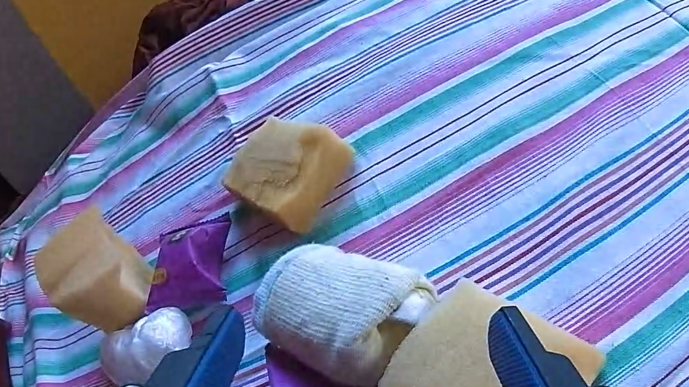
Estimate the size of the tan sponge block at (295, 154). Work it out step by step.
True size ≈ 5.7 cm
Edge pixels: (260, 210), (316, 123)
Apparent size = √((316 - 260)² + (210 - 123)²) = 103 px
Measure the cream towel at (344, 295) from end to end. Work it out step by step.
True size ≈ 5.4 cm
Edge pixels: (300, 361), (370, 258)
Apparent size = √((370 - 300)² + (361 - 258)²) = 125 px
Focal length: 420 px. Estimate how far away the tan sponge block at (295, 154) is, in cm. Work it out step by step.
Distance from the camera = focal length × true size / apparent size = 420 × 5.7 / 103 = 23.2 cm
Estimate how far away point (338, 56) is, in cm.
31.5
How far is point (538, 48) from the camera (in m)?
0.253
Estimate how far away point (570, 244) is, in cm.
18.2
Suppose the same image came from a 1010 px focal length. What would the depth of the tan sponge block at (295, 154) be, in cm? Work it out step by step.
Distance from the camera = focal length × true size / apparent size = 1010 × 5.7 / 103 = 55.9 cm
